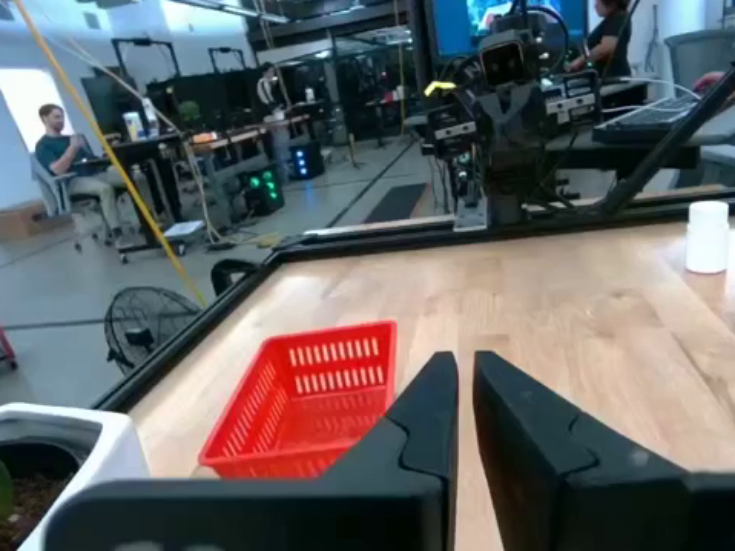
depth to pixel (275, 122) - 452.3 centimetres.
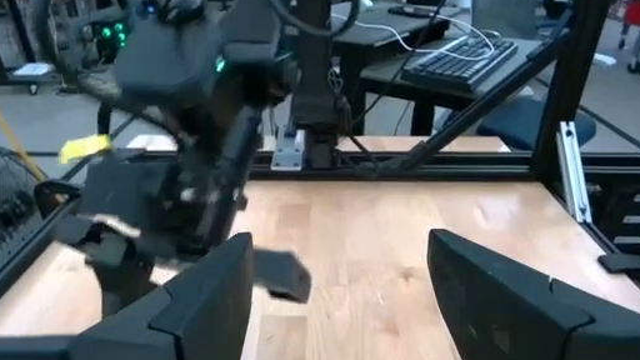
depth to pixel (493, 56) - 98.5 centimetres.
